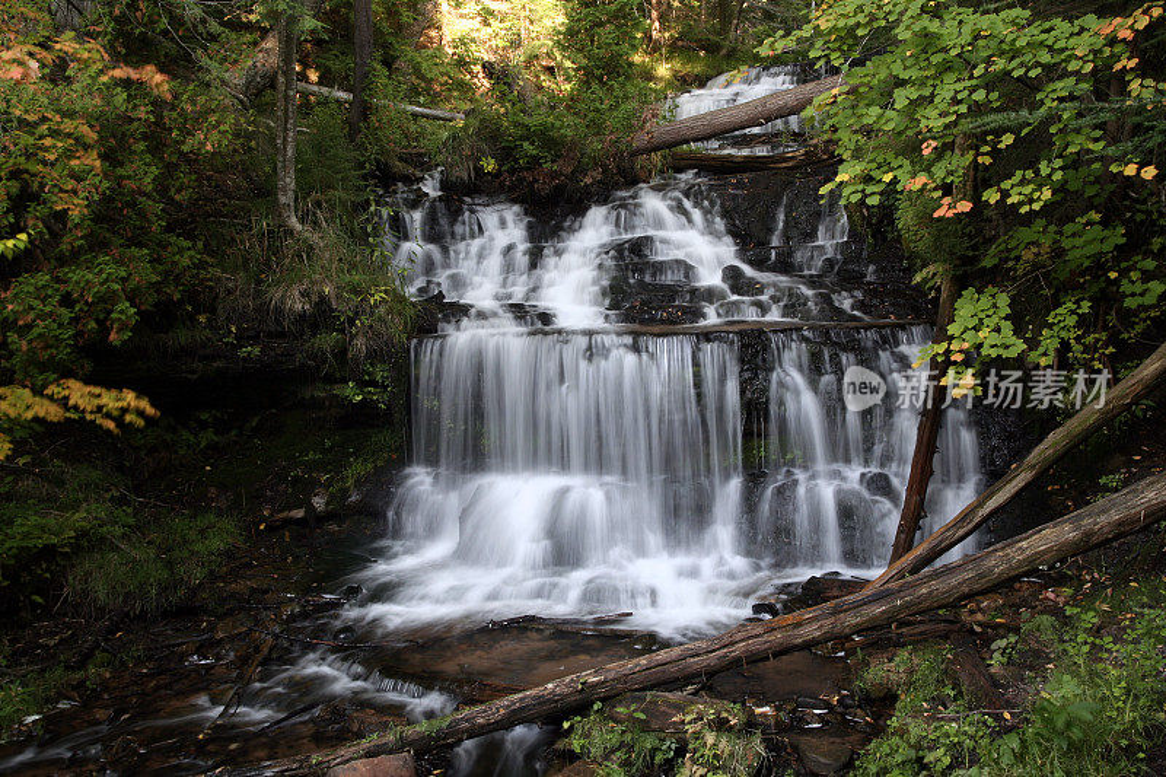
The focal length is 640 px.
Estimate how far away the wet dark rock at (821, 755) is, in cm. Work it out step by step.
Edge pixels: (789, 744), (854, 749)
Real span ≈ 34.8 cm
Span in pixels = √((854 − 789)² + (749 − 744)²) = 65 px
Distance = focal length × real span / span in pixels = 640 × 34.8 / 65 = 342.6 cm
